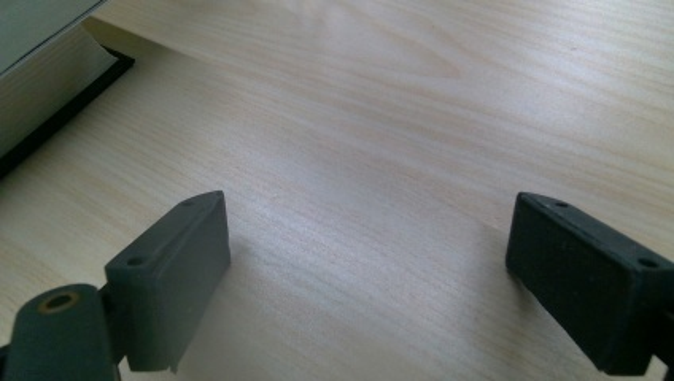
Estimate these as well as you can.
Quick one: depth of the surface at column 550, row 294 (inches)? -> 2.9in
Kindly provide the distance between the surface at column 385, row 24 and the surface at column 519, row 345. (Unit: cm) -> 13.3cm
